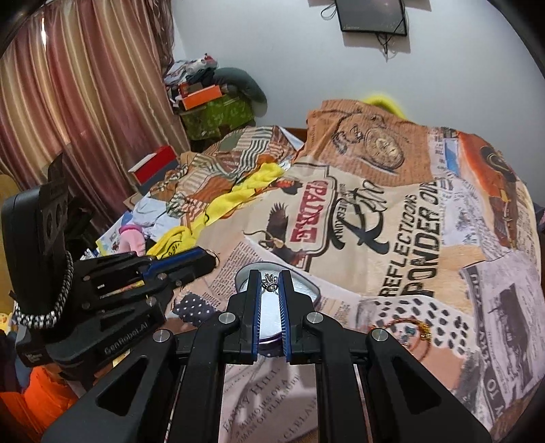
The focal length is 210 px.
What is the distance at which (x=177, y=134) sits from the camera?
5.181 ft

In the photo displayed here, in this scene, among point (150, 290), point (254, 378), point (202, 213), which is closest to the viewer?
point (150, 290)

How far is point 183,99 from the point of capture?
4.044 ft

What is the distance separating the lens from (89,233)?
123.9cm

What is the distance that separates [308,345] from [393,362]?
1.29 inches

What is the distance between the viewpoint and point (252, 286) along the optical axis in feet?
0.338

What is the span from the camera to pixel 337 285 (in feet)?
0.818

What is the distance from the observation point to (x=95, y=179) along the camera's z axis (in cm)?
119.5

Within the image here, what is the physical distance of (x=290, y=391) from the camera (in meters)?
0.137

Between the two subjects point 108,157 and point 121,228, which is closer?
point 121,228

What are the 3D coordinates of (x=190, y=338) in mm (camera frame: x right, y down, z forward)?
(-29, 44, 69)

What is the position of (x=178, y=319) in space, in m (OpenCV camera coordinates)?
(-0.117, 0.128, 0.248)

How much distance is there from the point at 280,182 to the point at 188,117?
4.834 feet

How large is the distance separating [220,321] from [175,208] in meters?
0.728

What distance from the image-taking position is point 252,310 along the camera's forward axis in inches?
3.34

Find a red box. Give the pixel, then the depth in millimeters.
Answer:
[155, 167], 1049 millimeters

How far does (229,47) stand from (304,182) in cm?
169.9

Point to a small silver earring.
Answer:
(271, 285)

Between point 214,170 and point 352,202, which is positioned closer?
point 352,202
